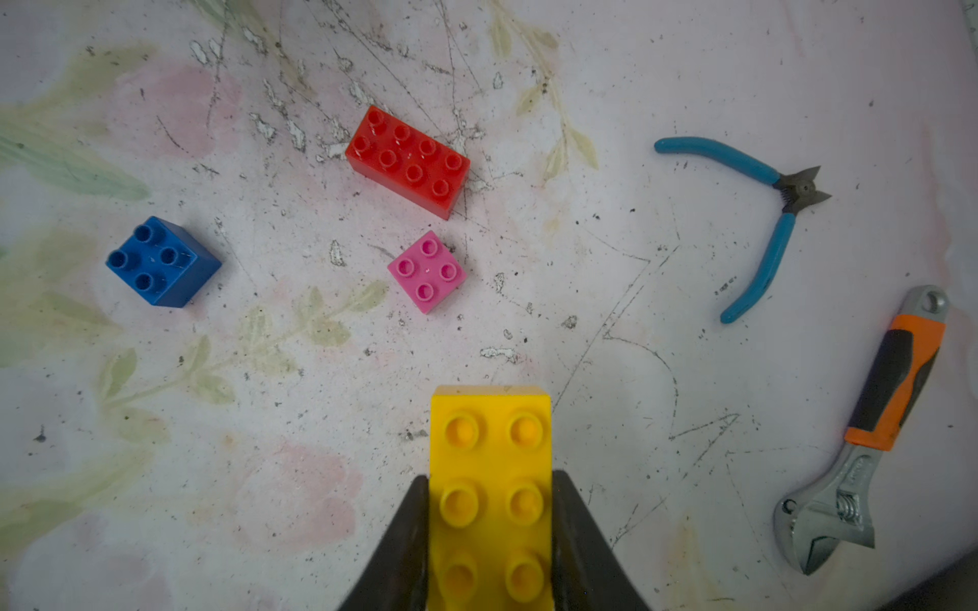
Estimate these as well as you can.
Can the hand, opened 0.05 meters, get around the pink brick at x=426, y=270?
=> yep
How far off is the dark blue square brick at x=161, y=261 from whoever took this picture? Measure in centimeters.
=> approx. 17.0 centimeters
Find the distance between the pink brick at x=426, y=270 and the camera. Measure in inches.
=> approx. 7.4 inches
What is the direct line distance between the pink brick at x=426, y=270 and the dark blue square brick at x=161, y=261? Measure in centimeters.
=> approx. 13.0 centimeters
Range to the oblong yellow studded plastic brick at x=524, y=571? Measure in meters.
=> approx. 0.084 meters
